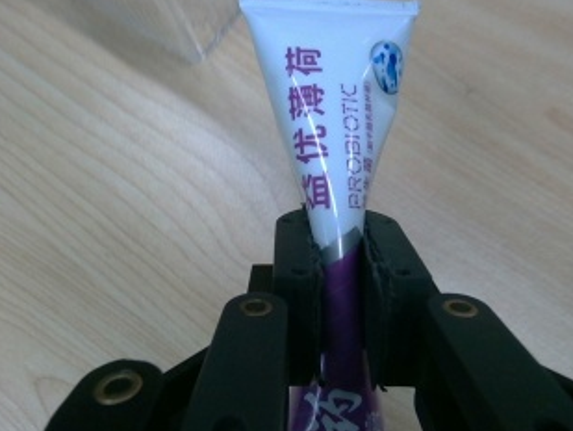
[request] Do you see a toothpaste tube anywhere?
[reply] yes
